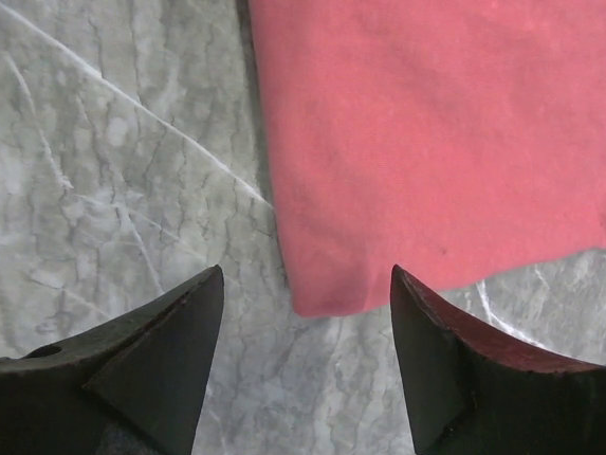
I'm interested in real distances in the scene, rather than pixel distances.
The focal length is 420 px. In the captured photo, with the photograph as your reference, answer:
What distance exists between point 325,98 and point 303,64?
0.016 metres

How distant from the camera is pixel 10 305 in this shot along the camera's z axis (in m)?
0.158

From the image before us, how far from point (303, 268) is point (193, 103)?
80mm

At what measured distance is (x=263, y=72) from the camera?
0.157m

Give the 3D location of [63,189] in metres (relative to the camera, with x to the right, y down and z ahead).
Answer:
(-0.086, -0.014, 0.152)

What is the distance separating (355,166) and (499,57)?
3.22 inches

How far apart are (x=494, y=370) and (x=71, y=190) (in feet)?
0.490

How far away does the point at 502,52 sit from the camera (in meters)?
0.180

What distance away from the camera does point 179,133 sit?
157 mm

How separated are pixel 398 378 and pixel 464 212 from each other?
9.2cm

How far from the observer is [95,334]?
89mm

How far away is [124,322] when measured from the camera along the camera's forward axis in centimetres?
9.7

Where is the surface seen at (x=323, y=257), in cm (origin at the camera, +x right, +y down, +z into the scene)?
(0.9, 1.3, 18.3)

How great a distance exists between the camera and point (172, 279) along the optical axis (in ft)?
0.560

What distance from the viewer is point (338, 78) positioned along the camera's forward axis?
0.164 meters

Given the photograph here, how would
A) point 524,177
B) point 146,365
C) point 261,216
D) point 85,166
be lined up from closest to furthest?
point 146,365 → point 85,166 → point 261,216 → point 524,177

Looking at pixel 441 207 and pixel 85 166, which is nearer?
pixel 85 166

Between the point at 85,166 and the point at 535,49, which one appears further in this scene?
the point at 535,49

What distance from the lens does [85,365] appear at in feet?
0.219

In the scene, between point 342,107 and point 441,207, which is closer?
point 342,107

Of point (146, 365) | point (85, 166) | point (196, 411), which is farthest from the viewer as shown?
point (85, 166)

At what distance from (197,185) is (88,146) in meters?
0.040

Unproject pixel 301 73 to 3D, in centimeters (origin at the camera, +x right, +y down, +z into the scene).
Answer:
(0.0, -6.0, 16.1)
